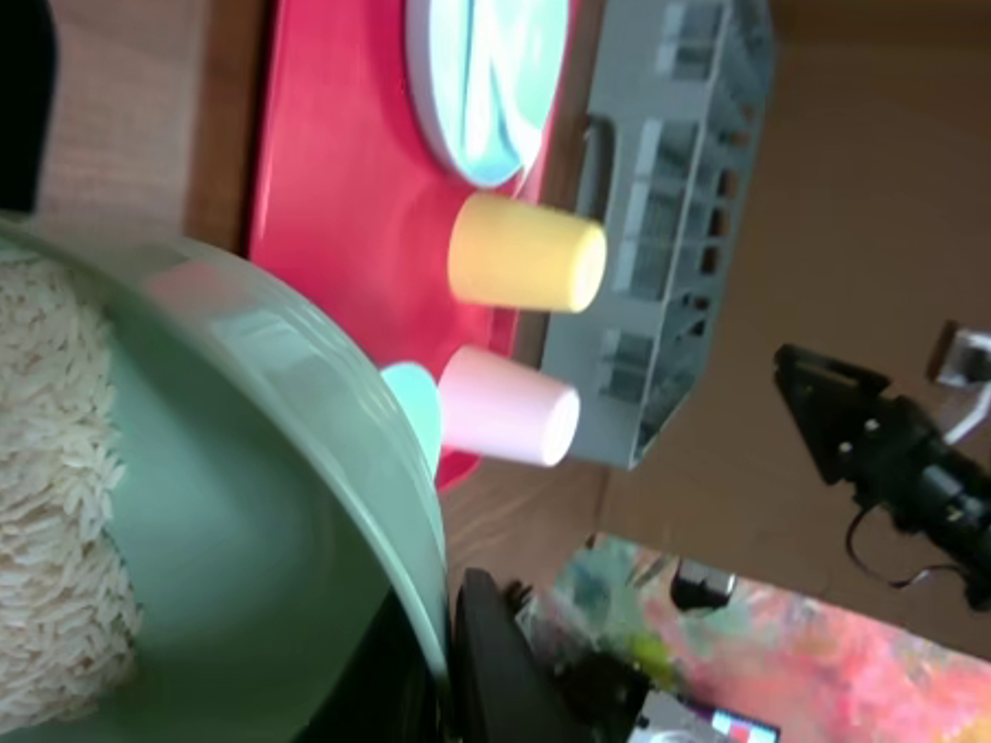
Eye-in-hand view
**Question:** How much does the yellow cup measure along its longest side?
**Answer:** 4 inches

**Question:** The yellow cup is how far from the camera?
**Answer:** 17 inches

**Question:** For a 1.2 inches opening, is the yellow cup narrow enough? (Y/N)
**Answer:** N

